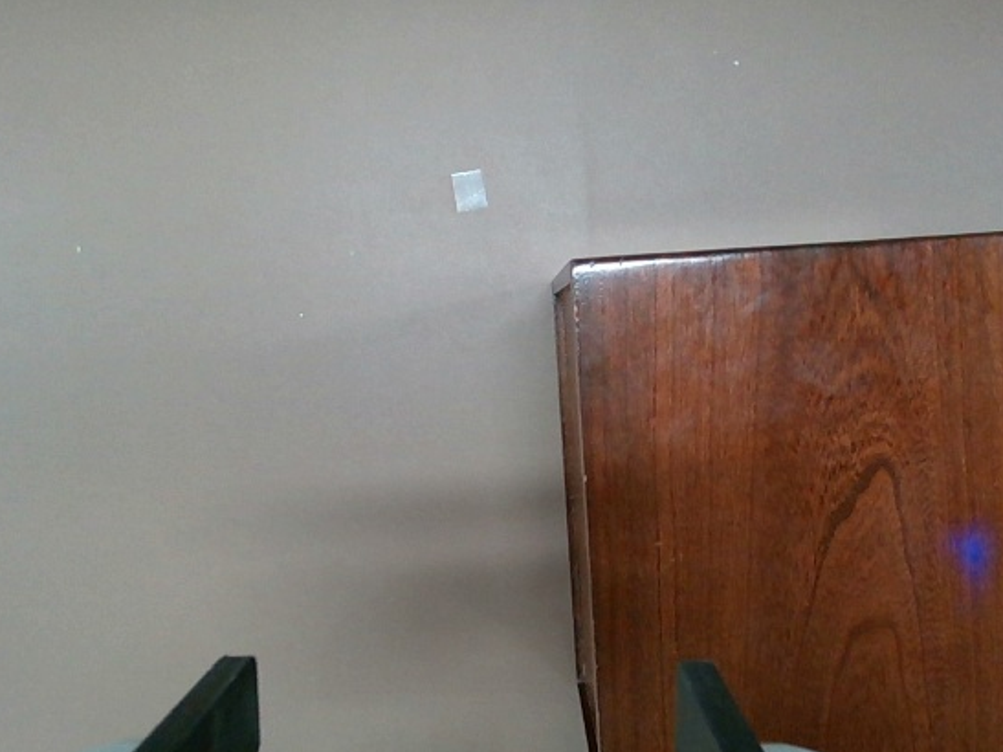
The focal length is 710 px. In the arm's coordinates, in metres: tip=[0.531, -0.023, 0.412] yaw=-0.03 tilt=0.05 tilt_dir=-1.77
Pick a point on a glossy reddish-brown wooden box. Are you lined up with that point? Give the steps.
Glossy reddish-brown wooden box: at (820, 512)
Where the gripper would land: (506, 410)
Offset right in the picture ≈ 0.171 m
Offset up in the picture ≈ -0.028 m
Picture right, in the arm's axes = (cos(yaw), sin(yaw)) = (cos(-0.03), sin(-0.03)) = (1.000, -0.030)
Picture up, in the arm's axes = (-sin(yaw), cos(yaw)) = (0.030, 1.000)
Move = offset right · picture right + offset up · picture up = 0.171 · (1.000, -0.030) + (-0.028) · (0.030, 1.000) = (0.170, -0.033) m
New position = tip + move = (0.531, -0.023) + (0.170, -0.033) = (0.701, -0.056) m
Distance to move = √(0.170² + (-0.033)²) = 0.173 m
Lined up (within 0.02 m)? 0.173 ≥ 0.02, so no
